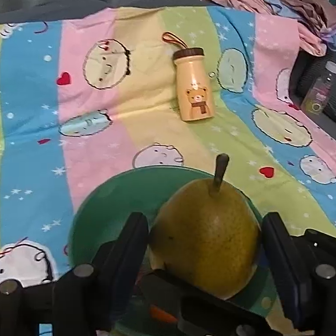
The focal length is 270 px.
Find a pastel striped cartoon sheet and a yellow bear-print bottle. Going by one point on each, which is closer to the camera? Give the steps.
Pastel striped cartoon sheet: at (1, 110), depth ≈ 38.0 cm
Yellow bear-print bottle: at (192, 84), depth ≈ 49.8 cm
Comparison: 38.0 < 49.8
Answer: pastel striped cartoon sheet
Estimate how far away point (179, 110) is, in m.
0.560
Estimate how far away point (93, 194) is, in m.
0.270
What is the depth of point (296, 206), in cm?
41.4
